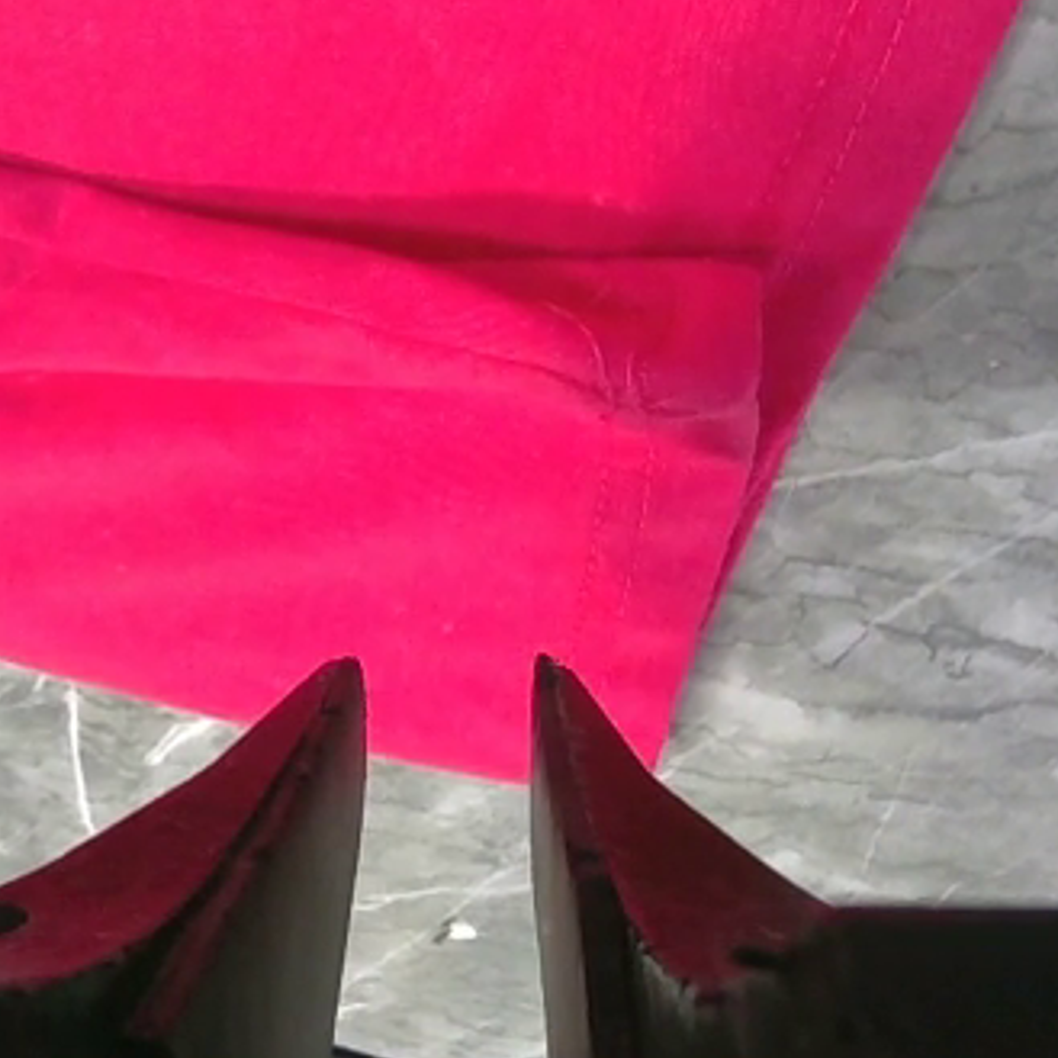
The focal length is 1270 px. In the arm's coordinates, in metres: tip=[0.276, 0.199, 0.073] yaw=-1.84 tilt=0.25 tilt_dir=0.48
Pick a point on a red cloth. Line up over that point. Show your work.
Red cloth: at (181, 236)
Going straight down, the gripper lands at: (517, 430)
Gap right in the picture ≈ -0.046 m
Gap up in the picture ≈ 0.031 m
Picture right, in the arm's axes = (cos(yaw), sin(yaw)) = (cos(-1.84), sin(-1.84)) = (-0.266, -0.964)
Picture up, in the arm's axes = (-sin(yaw), cos(yaw)) = (0.964, -0.266)
Move = gap right × picture right + gap up × picture up = -0.046 × (-0.266, -0.964) + 0.031 × (0.964, -0.266) = (0.042, 0.036) m
Goal = tip + move = (0.276, 0.199) + (0.042, 0.036) = (0.318, 0.235) m
Distance to move = √(0.042² + 0.036²) = 0.055 m
Lined up to begin with (within 0.02 m)? 0.055 ≥ 0.02, so no
